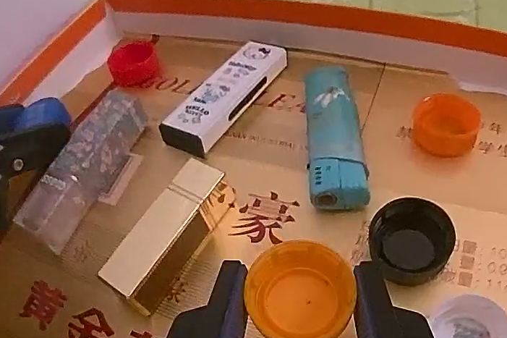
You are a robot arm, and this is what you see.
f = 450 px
- For the orange cap at (299, 293) to end up at the black cap at (411, 229), does it shift right or left? Answer in JSON.
- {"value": "right"}
- Starting from the black cap at (411, 229), which way in the image do you go to reach the orange cap at (299, 293): up or down? Answer in JSON.
- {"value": "down"}
- Would the black cap at (411, 229) be narrow enough for fingers opened to 1 centimetre? Answer in JSON.
- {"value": false}
